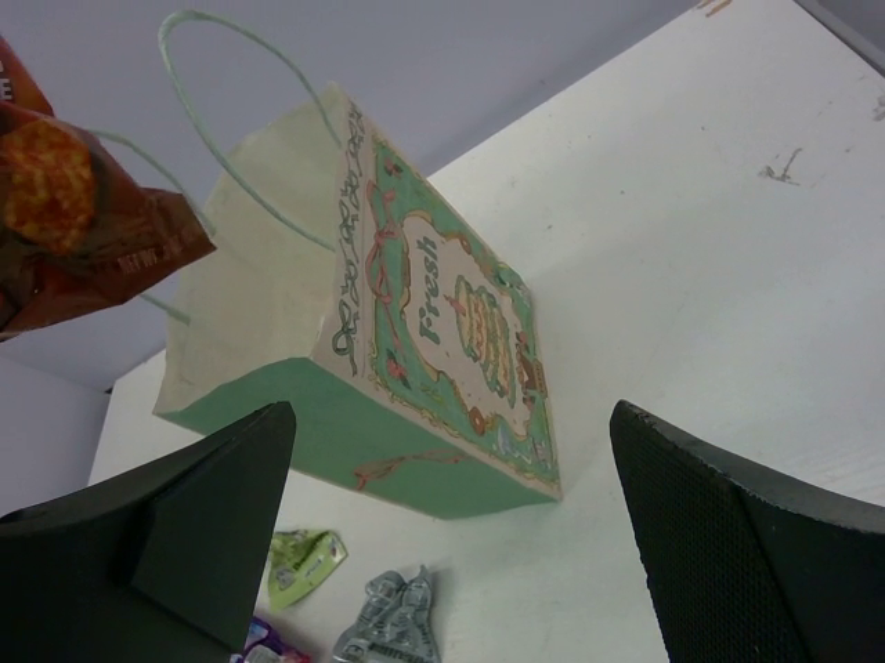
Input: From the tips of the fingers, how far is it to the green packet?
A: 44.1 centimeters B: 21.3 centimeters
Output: A
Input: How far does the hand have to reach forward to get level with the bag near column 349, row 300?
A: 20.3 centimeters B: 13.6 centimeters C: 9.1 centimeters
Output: C
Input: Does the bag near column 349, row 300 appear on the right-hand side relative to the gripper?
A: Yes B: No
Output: B
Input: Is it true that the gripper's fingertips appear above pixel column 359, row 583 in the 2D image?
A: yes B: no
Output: A
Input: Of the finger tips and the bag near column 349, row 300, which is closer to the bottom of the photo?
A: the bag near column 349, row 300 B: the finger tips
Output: B
